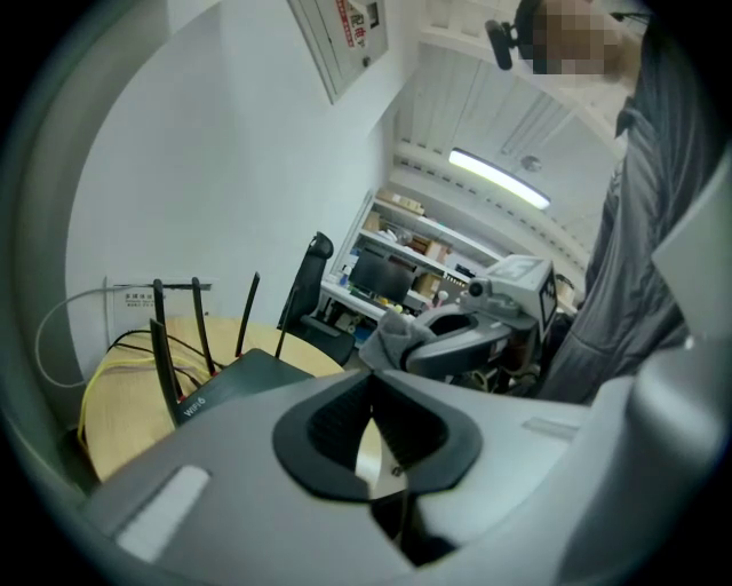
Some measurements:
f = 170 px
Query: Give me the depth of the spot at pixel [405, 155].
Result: 203.9 cm, roughly.
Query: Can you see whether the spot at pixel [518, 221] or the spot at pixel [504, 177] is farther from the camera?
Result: The spot at pixel [518, 221] is more distant.
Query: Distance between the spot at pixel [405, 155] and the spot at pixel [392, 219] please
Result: Roughly 96.6 cm in a straight line.
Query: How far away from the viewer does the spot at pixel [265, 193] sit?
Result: Roughly 50.5 cm from the viewpoint.
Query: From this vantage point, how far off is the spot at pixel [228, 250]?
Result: Roughly 45.8 cm from the viewpoint.
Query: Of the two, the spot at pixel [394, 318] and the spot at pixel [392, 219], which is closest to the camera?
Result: The spot at pixel [394, 318] is closer to the camera.
